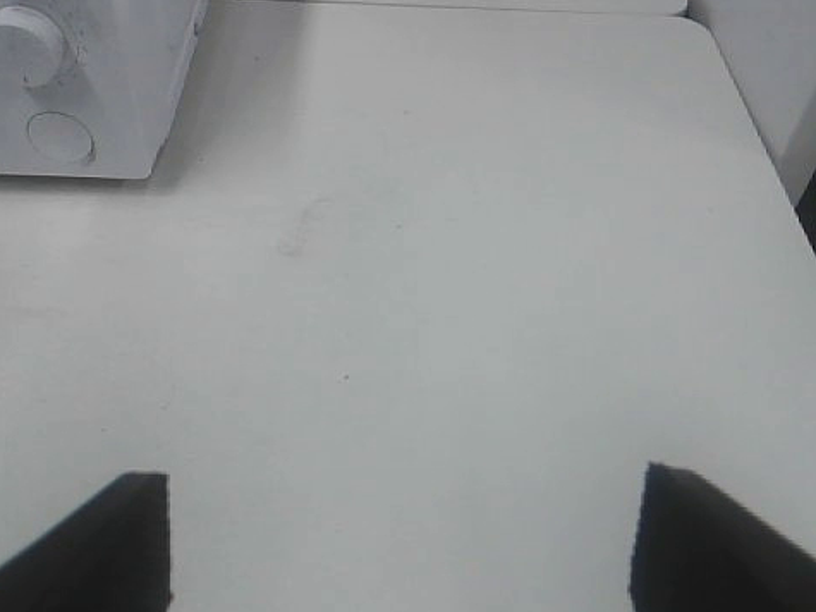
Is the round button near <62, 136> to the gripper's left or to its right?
left
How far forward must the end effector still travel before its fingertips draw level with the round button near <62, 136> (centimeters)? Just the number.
39
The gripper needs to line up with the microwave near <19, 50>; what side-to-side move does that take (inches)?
7 to the left
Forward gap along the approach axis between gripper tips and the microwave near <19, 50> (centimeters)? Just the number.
35
